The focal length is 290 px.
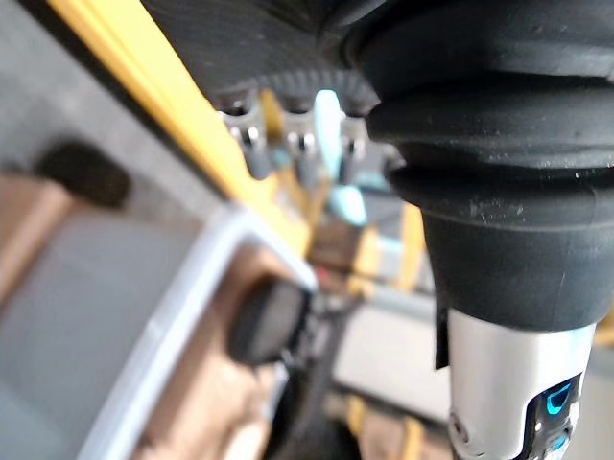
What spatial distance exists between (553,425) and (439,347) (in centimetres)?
2.8

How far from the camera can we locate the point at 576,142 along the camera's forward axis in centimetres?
4.4

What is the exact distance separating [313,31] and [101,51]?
582 mm

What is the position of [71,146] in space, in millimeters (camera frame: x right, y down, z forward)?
(-518, -195, 615)

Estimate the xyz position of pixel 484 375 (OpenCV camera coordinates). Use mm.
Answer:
(40, 32, 69)

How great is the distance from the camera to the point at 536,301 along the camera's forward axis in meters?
0.06

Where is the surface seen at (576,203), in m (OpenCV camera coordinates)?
(0.040, -0.005, 0.046)

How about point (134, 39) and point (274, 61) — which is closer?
point (274, 61)

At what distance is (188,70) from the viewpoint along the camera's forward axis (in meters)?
0.09

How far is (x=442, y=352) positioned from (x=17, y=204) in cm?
59.3

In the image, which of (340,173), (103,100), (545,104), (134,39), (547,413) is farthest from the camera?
(103,100)

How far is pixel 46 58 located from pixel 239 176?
0.43 meters

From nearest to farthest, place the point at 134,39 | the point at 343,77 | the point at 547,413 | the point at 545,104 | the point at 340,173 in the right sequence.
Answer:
1. the point at 545,104
2. the point at 547,413
3. the point at 343,77
4. the point at 340,173
5. the point at 134,39

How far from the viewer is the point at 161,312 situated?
1.069ft

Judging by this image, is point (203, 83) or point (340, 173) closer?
point (203, 83)

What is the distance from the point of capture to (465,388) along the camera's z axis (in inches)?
2.97

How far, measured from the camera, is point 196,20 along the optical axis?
0.07m

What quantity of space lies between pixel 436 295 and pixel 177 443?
382 mm

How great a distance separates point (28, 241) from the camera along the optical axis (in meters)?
0.42

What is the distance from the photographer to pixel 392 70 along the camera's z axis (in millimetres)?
57

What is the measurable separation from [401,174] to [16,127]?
746 mm

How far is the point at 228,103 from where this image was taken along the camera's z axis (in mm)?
109

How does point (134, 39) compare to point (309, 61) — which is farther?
point (134, 39)
